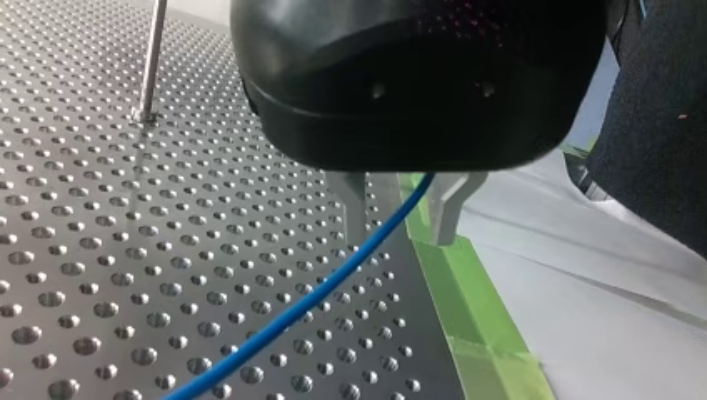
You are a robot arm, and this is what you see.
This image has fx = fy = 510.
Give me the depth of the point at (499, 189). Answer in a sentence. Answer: The depth of the point at (499, 189) is 51.7 centimeters.
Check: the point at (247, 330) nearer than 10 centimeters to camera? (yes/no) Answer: No.
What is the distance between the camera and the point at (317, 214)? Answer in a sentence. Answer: The camera sees the point at (317, 214) at a depth of 32.6 centimeters.
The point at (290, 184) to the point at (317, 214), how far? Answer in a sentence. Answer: A string stretched from the point at (290, 184) to the point at (317, 214) would measure 3.8 centimeters.
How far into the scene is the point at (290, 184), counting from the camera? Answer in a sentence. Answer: The camera is separated from the point at (290, 184) by 35.0 centimeters.
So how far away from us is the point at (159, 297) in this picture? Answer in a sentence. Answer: In camera coordinates, the point at (159, 297) has a depth of 21.6 centimeters.
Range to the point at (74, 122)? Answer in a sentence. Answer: The point at (74, 122) appears at a camera distance of 32.2 centimeters.
